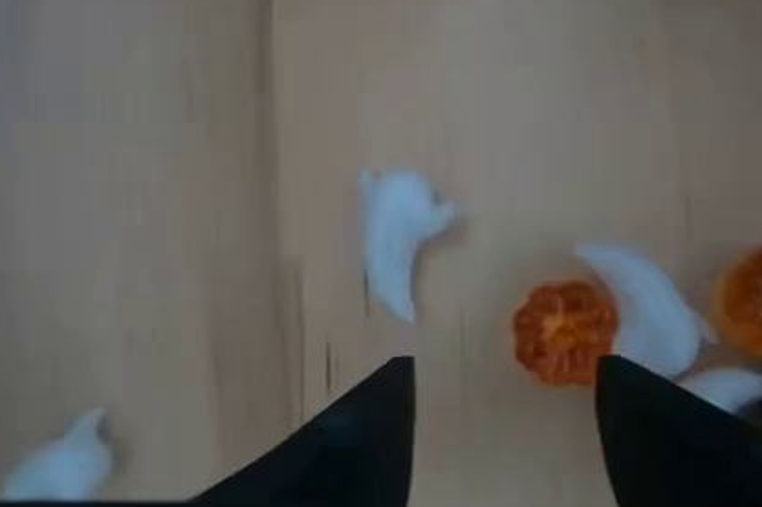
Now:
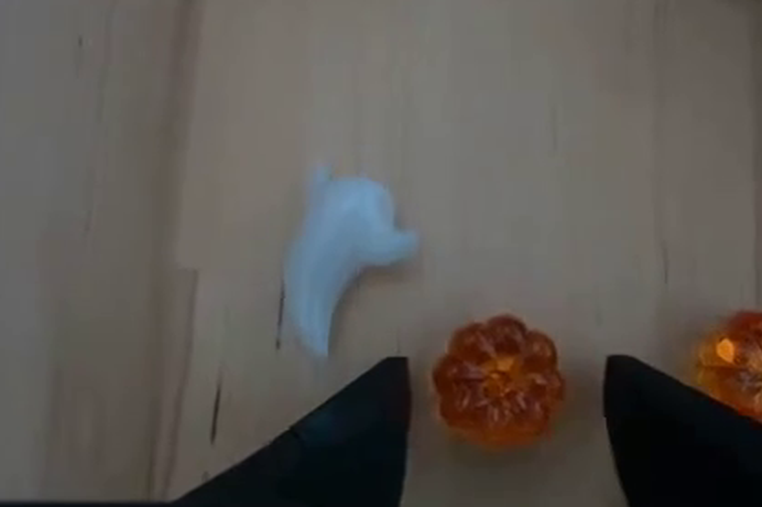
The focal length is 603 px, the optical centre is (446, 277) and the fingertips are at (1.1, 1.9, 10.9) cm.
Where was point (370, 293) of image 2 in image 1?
[435, 260]
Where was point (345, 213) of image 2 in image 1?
[394, 200]
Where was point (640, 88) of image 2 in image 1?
[651, 47]
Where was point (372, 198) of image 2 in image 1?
[412, 185]
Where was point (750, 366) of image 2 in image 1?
out of view
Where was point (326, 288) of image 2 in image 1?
[397, 262]
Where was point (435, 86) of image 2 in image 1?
[460, 80]
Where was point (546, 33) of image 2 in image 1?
[556, 13]
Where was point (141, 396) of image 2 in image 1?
[275, 365]
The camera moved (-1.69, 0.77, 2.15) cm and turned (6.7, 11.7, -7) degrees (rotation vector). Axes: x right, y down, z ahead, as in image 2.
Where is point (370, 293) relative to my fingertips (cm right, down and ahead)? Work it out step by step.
Match in image 1: (435, 260)
Lens distortion: small
Without the rotation = (435, 260) rotated by (-6.7, -11.7, 7) degrees = (307, 322)
Shift in x = 307 − 370 = -63 px
Pixels from centre = 307 − 446 = -139 px
Depth = (focal length × move right − pixels from centre × move ahead) ÷ shift = (603 × (-1.69) − (-139) × 2.15) ÷ (-63) = (-1019.07 − (-298.85)) ÷ (-63) = -720.22 ÷ (-63) = 11.4 cm
Right of the camera = (x − centre x) × depth ÷ focal length = (370 − 446) × 11.4 ÷ 603 = -1.4 cm
Down from the camera = (y − centre y) × depth ÷ focal length = (293 − 277) × 11.4 ÷ 603 = 0.3 cm
Offset = (right, down, depth) − fingertips = (-1.4, 0.3, 11.4) − (1.1, 1.9, 10.9) = (-2.5, -1.6, 0.5) cm
Between the fingers? maybe
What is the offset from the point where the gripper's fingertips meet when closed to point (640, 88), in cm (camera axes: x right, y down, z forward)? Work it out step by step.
Match in image 1: (651, 47)
Lens distortion: small
Without the rotation = (651, 47) rotated by (-6.7, -11.7, 7) degrees = (536, 151)
Shift in x = 536 − 640 = -104 px
Pixels from centre = 536 − 446 = 90 px
Depth = (focal length × move right − pixels from centre × move ahead) ÷ shift = (603 × (-1.69) − 90 × 2.15) ÷ (-104) = (-1019.07 − 193.5) ÷ (-104) = -1212.57 ÷ (-104) = 11.7 cm
Right of the camera = (x − centre x) × depth ÷ focal length = (640 − 446) × 11.7 ÷ 603 = 3.8 cm
Down from the camera = (y − centre y) × depth ÷ focal length = (88 − 277) × 11.7 ÷ 603 = -3.7 cm
Offset = (right, down, depth) − fingertips = (3.8, -3.7, 11.7) − (1.1, 1.9, 10.9) = (2.7, -5.6, 0.8) cm
Between the fingers? no
